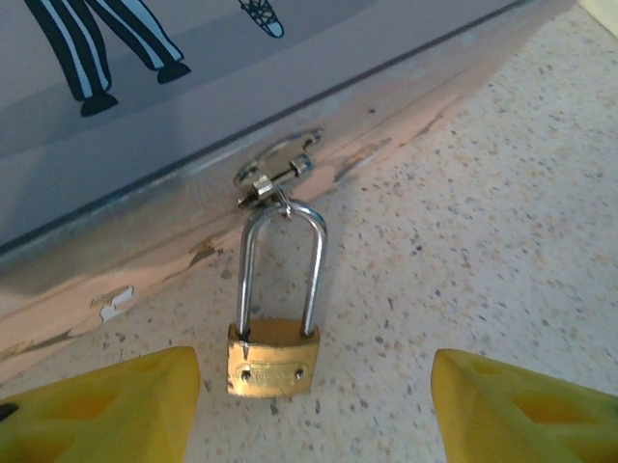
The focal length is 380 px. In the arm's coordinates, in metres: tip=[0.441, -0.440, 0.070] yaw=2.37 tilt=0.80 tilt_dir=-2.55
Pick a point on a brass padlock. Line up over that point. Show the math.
Brass padlock: at (273, 358)
Going straight down, the gripper lands at: (295, 364)
Gap right in the image ≈ -0.007 m
Gap up in the image ≈ 0.002 m
Image right, in the arm's axes = (cos(yaw), sin(yaw)) = (cos(2.37), sin(2.37)) = (-0.717, 0.697)
Image up, in the arm's axes = (-sin(yaw), cos(yaw)) = (-0.697, -0.717)
Move = gap right × image right + gap up × image up = -0.007 × (-0.717, 0.697) + 0.002 × (-0.697, -0.717) = (0.004, -0.006) m
Goal = tip + move = (0.441, -0.440) + (0.004, -0.006) = (0.445, -0.446) m
Distance to move = √(0.004² + (-0.006)²) = 0.007 m
Lined up already (within 0.02 m)? 0.007 < 0.02, so yes
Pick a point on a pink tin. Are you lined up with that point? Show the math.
Pink tin: at (145, 106)
Going straight down, the gripper lands at: (295, 364)
Gap right in the image ≈ -0.039 m
Gap up in the image ≈ 0.046 m
Image right, in the arm's axes = (cos(yaw), sin(yaw)) = (cos(2.37), sin(2.37)) = (-0.717, 0.697)
Image up, in the arm's axes = (-sin(yaw), cos(yaw)) = (-0.697, -0.717)
Move = gap right × image right + gap up × image up = -0.039 × (-0.717, 0.697) + 0.046 × (-0.697, -0.717) = (-0.004, -0.060) m
Goal = tip + move = (0.441, -0.440) + (-0.004, -0.060) = (0.437, -0.500) m
Distance to move = √((-0.004)² + (-0.060)²) = 0.060 m
Lined up (within 0.02 m)? 0.060 ≥ 0.02, so no
